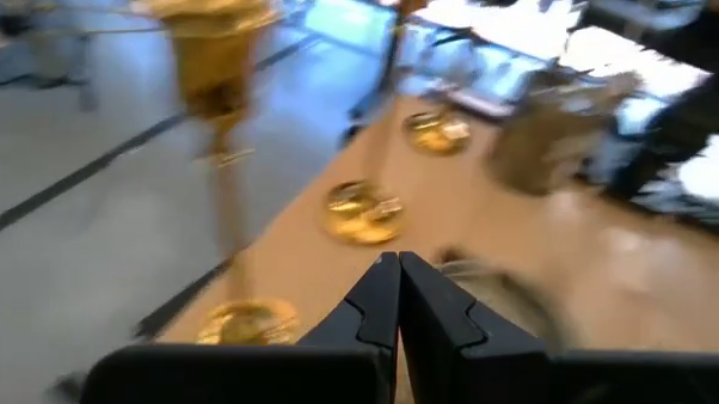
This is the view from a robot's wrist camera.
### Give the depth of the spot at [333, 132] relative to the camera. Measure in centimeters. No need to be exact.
206

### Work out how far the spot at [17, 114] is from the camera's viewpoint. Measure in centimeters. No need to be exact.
176

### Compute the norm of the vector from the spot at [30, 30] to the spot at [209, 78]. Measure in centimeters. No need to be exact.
228

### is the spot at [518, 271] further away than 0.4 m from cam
nope

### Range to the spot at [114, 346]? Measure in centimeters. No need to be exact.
113

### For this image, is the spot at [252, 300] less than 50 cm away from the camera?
yep

